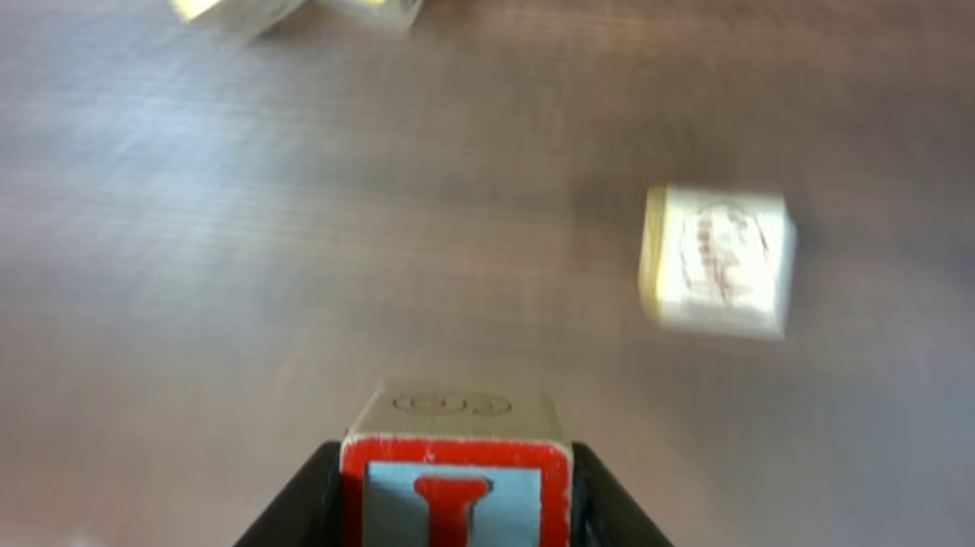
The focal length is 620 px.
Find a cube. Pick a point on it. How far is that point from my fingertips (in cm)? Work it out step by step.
Where the fingertips would meet: pixel (456, 472), depth ≈ 9.5 cm
Cube: pixel (456, 456), depth ≈ 7.8 cm
Forward = object depth − fingertip depth = 7.8 − 9.5 = -1.7 cm
Right of the fingertips ≈ 0.0 cm
Down from the fingertips ≈ -0.8 cm
Straight-line distance = √(forward² + right² + down²) = √((-1.7)² + 0.0² + (-0.8)²) = 1.9 cm
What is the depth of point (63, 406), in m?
0.217
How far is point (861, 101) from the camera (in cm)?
18.0
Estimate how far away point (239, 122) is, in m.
0.202
